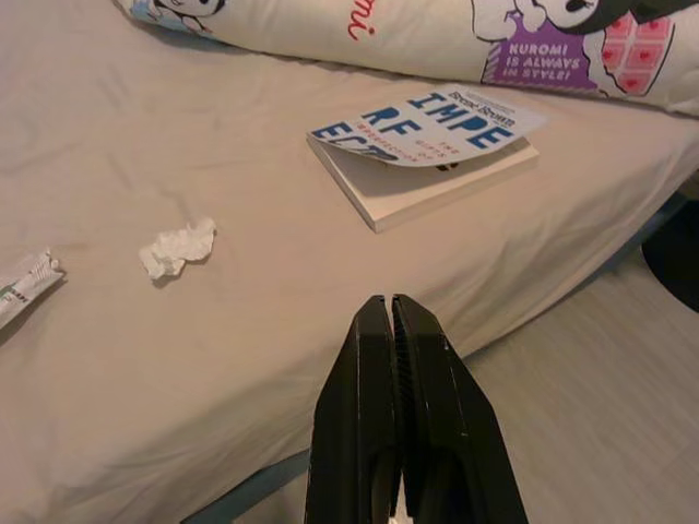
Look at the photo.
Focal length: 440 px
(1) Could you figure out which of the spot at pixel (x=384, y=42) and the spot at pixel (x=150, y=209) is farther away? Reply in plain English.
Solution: The spot at pixel (x=384, y=42), I'd say.
